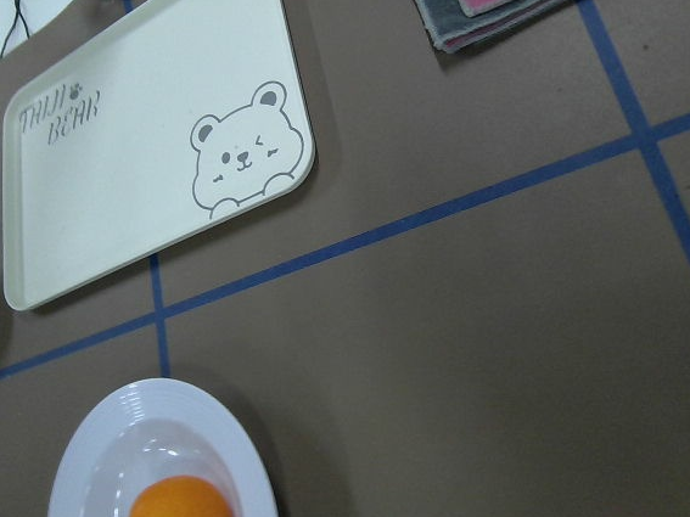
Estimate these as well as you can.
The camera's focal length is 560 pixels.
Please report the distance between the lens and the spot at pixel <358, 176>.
43.0 cm
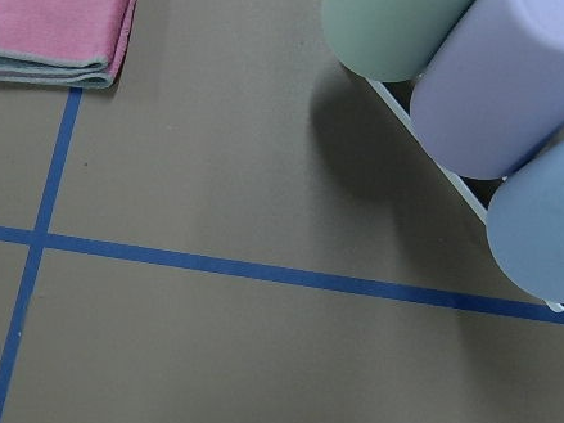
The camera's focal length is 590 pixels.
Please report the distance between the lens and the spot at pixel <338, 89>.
41.4 cm
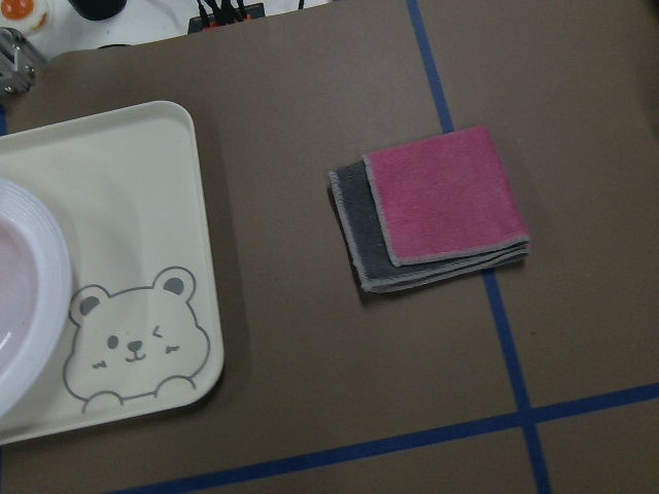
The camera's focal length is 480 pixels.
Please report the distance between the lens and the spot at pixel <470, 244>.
37.9 cm
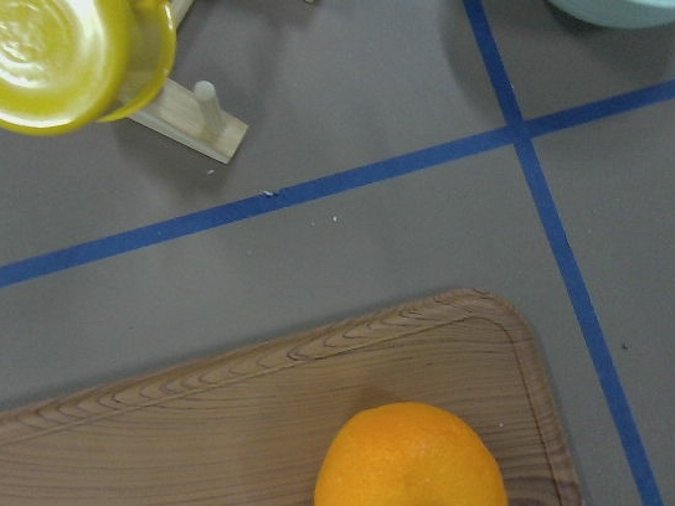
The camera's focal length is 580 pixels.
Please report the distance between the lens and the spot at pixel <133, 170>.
28.6 cm
